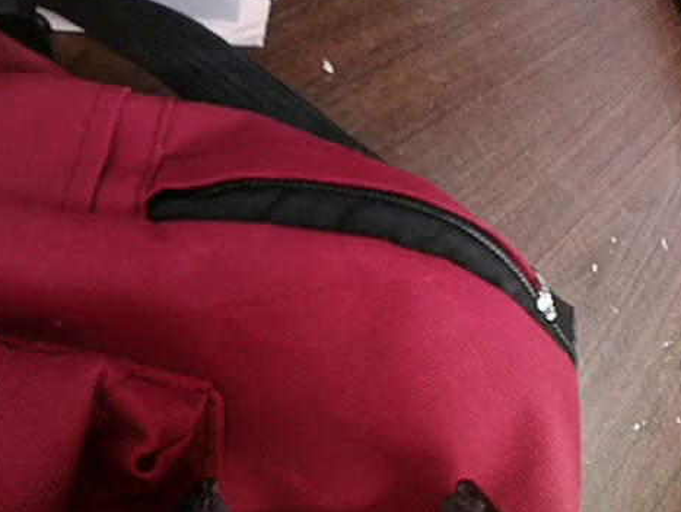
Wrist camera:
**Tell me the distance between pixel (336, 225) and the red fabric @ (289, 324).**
approximately 0.020 m

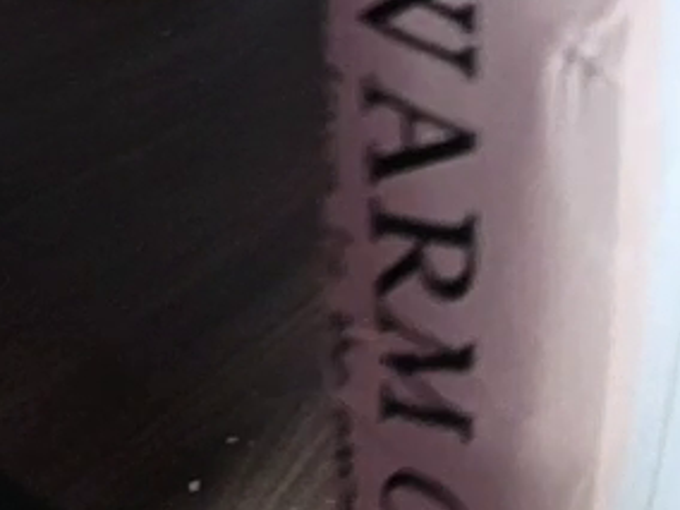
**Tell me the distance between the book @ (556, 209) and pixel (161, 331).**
approximately 0.202 m

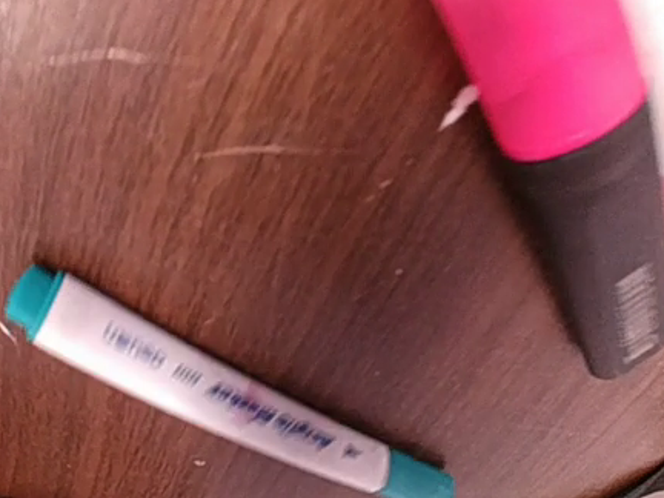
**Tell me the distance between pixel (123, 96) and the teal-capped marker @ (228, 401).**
approximately 0.059 m

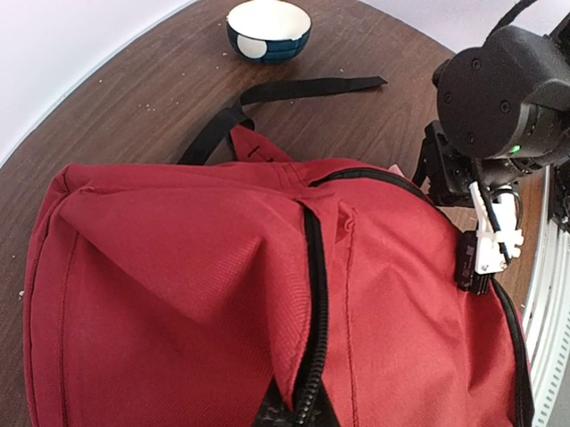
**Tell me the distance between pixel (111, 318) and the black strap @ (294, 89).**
approximately 0.330 m

